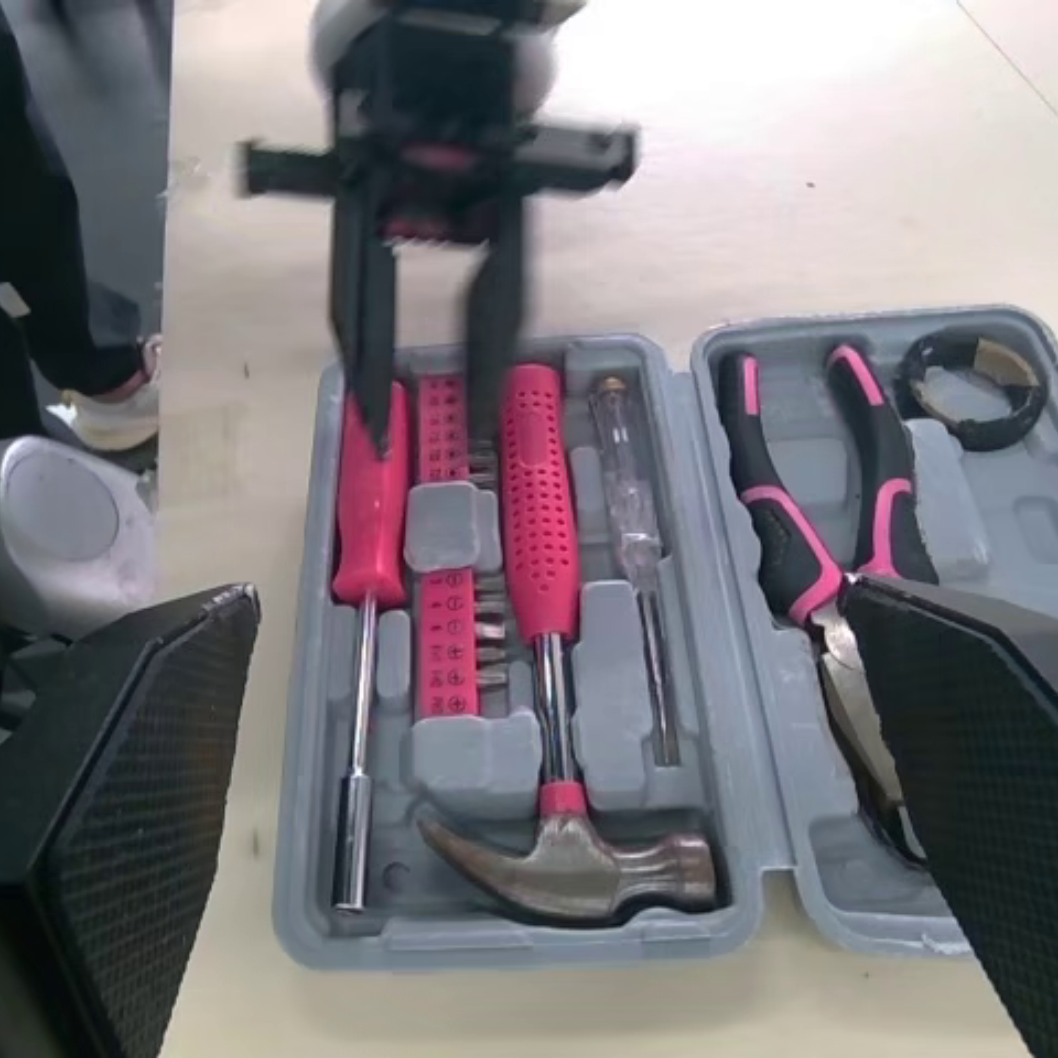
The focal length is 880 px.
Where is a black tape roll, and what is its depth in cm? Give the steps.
Pixel: (1015, 373)
Endpoints: (905, 357), (1035, 422)
Size in the image = sqrt((1035 - 905)**2 + (422 - 357)**2) = 145 px
Physical size ~ 4.3 cm
Distance = focal length * physical size / size in the image = 880 * 4.3 / 145 = 26.1 cm
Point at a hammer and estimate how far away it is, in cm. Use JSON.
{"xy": [578, 880], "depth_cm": 21.1}
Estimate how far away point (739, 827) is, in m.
0.212
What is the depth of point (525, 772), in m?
0.226
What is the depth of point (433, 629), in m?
0.250
